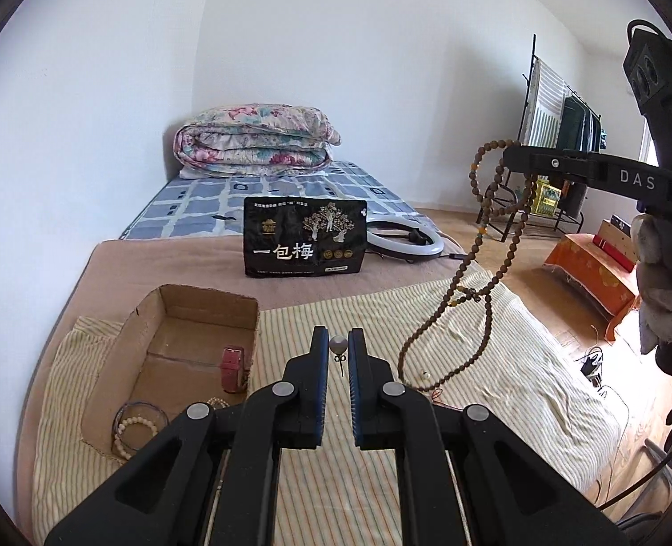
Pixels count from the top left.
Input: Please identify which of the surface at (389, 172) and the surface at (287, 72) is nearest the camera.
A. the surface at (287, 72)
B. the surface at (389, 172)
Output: A
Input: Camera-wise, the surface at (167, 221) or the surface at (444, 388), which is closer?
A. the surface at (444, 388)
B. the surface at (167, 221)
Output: A
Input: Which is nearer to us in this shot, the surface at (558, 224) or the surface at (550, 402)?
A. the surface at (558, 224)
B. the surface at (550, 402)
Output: B
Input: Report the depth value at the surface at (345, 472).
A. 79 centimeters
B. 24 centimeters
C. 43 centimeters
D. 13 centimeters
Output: B
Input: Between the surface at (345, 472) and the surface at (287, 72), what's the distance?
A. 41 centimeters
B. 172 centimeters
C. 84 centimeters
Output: B
